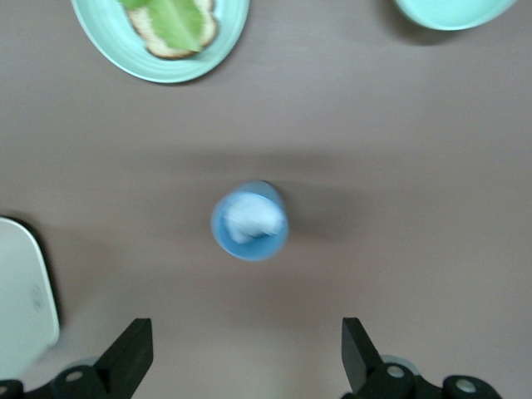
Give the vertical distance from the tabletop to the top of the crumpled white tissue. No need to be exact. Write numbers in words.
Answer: Seven centimetres
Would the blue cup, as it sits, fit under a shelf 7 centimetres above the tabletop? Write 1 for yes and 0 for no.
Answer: 0
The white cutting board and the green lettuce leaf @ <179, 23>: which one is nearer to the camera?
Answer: The green lettuce leaf
